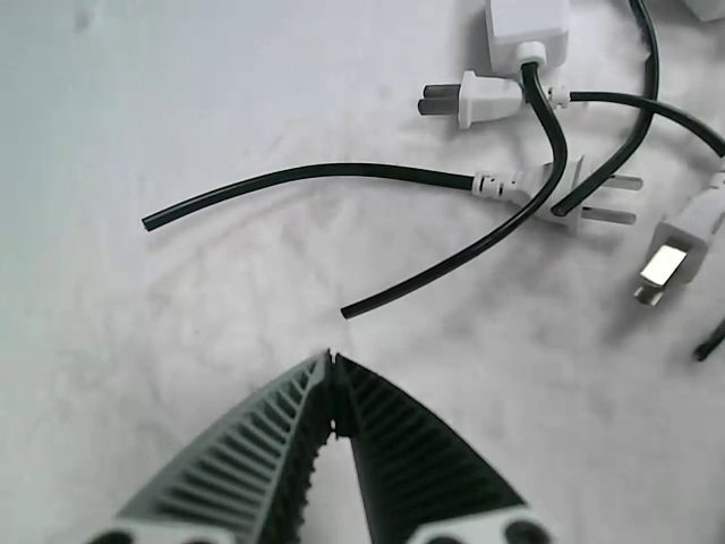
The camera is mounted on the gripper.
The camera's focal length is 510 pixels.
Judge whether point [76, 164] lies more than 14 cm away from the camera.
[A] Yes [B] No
A
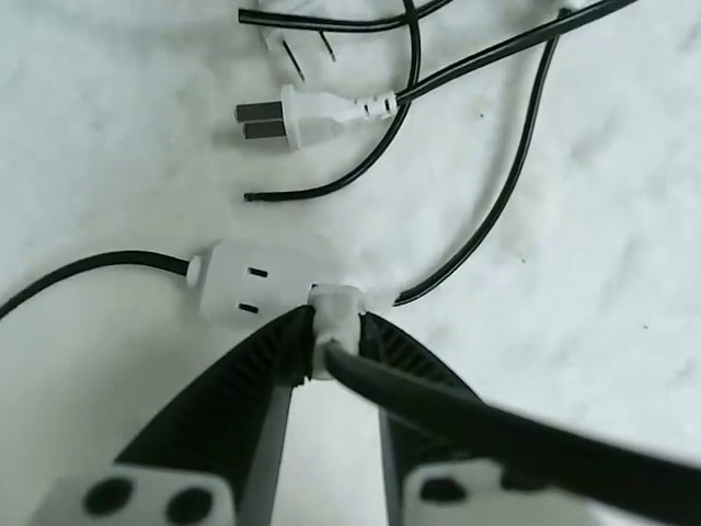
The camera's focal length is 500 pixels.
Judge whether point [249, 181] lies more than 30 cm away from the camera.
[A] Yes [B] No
B
